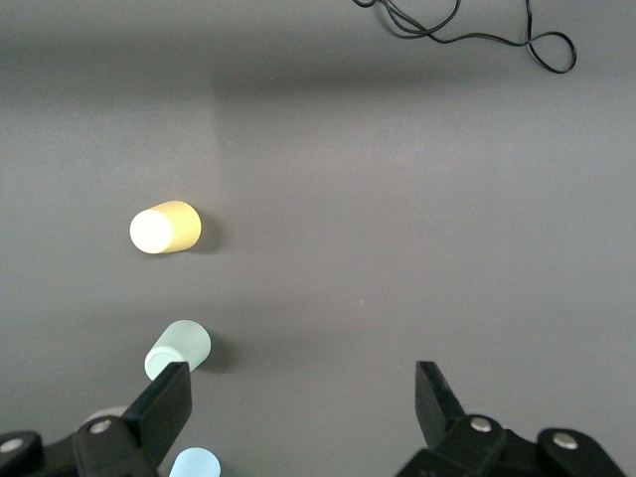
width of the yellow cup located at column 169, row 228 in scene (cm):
6.5
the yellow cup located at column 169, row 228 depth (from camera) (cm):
49.3
